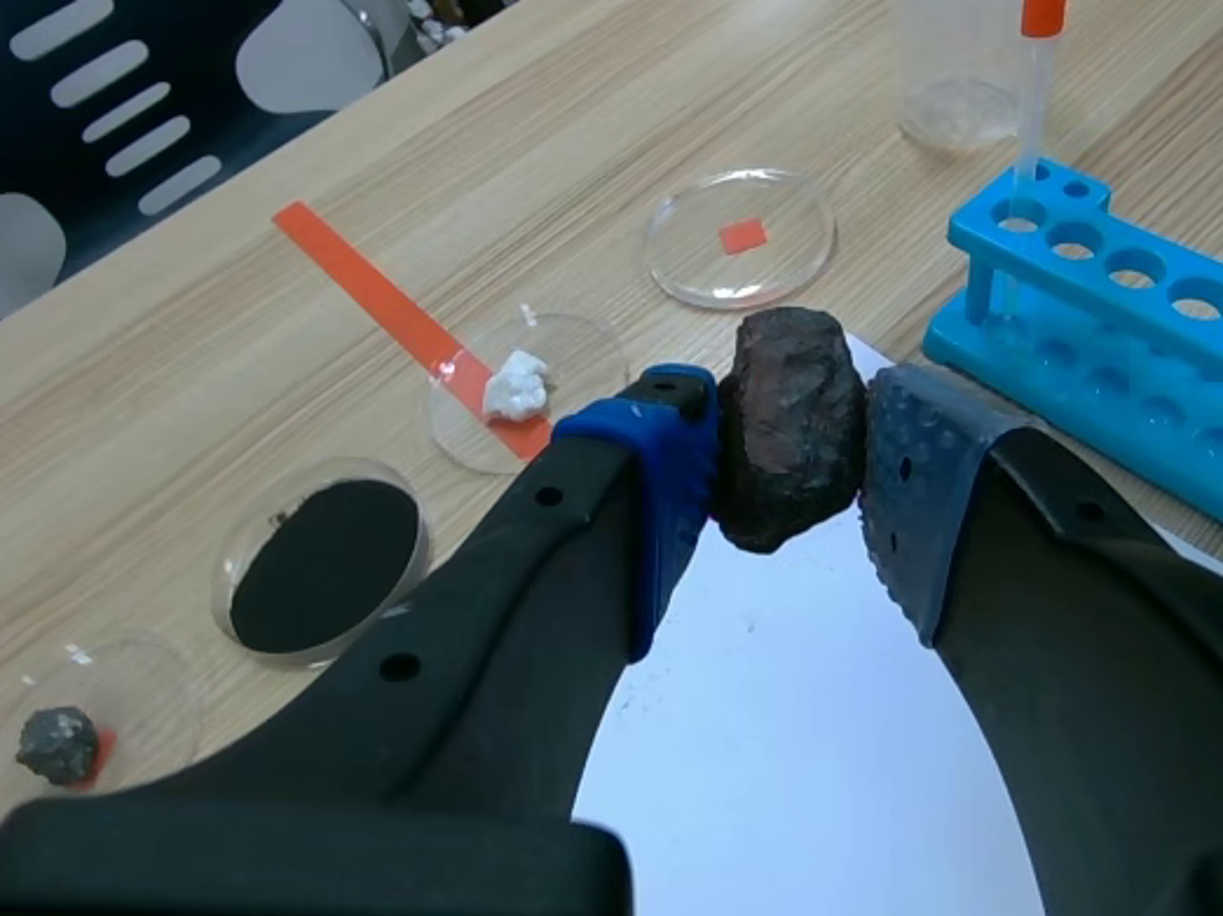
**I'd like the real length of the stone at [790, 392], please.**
33 millimeters.

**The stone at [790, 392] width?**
Probably around 20 millimeters.

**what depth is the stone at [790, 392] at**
Around 120 millimeters.

